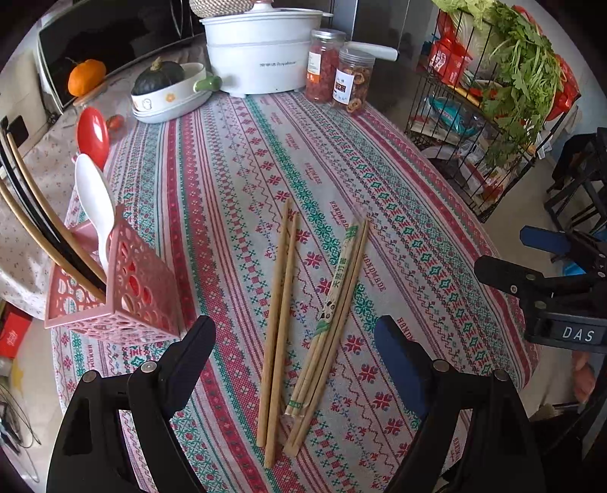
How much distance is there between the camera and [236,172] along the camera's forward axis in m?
0.275

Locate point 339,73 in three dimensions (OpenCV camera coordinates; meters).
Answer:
(0.070, -0.297, 0.289)

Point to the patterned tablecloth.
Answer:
(228, 190)

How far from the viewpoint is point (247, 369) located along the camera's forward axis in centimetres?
17.4

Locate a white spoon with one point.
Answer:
[95,201]

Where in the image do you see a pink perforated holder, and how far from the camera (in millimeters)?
(125, 292), 113 millimeters

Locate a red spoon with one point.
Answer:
(93, 137)

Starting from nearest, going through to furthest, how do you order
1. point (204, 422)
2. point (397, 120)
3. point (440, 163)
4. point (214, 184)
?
point (204, 422), point (214, 184), point (440, 163), point (397, 120)

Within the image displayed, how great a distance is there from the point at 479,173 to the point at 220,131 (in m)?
0.504

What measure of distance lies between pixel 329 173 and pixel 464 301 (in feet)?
0.725

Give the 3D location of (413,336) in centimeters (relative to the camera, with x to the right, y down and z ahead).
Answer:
(10.7, 7.3, 18.5)

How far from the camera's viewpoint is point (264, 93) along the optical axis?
359 mm

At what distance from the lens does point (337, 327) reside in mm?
189

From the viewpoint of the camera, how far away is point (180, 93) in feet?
0.948

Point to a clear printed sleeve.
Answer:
(334, 311)

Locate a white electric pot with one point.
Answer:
[258, 57]

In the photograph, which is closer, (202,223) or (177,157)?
(202,223)

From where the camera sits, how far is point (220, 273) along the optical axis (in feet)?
0.697

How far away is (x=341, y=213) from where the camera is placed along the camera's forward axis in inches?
9.79

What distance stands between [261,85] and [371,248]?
353mm

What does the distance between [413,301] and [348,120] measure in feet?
1.023

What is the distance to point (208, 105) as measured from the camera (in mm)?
358

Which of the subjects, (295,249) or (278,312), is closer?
(278,312)
